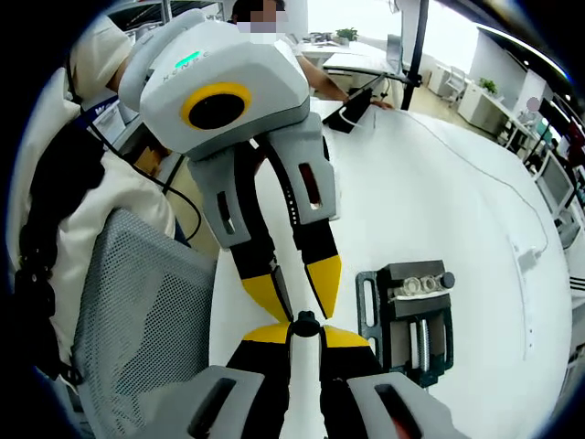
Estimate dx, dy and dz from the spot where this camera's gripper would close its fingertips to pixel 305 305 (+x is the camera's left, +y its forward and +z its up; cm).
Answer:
(0.0, 9.5, -2.7)

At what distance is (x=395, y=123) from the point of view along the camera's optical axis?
0.423m

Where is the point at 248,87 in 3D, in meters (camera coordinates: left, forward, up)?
(0.020, 0.054, 0.053)

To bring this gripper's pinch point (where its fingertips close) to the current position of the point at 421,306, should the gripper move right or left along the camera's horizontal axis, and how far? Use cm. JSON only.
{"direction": "right", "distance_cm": 12.5}

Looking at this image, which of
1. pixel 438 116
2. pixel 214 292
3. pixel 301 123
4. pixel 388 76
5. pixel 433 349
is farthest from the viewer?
pixel 438 116

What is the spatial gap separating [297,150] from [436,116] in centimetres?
332.4

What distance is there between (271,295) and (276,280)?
1.1cm

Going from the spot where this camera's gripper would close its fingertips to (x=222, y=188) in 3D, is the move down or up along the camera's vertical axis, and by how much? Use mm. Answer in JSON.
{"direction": "up", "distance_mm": 87}

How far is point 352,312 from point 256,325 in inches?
4.58

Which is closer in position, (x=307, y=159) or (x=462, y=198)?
(x=307, y=159)

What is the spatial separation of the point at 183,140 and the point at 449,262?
0.341 meters

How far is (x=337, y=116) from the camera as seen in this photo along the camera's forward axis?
365mm

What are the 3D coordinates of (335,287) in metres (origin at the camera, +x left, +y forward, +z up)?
(-0.021, 0.119, -0.036)

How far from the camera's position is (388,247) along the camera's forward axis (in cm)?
25.3

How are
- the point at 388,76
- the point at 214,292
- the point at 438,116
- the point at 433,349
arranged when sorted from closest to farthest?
the point at 433,349
the point at 214,292
the point at 388,76
the point at 438,116

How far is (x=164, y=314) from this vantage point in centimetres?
18.1

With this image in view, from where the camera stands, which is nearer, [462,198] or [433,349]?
[433,349]

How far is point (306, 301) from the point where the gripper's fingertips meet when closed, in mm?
100

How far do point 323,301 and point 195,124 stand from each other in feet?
0.399

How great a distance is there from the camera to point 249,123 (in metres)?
0.082

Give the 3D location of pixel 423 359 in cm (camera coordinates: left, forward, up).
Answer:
(-13.2, 14.5, -13.9)

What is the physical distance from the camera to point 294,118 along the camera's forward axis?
0.091m

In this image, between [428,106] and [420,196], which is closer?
[420,196]

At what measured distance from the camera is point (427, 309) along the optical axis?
16.7 cm

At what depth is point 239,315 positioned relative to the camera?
0.216 meters

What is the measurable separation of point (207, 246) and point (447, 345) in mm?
1284

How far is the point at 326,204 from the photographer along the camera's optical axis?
10.8 cm
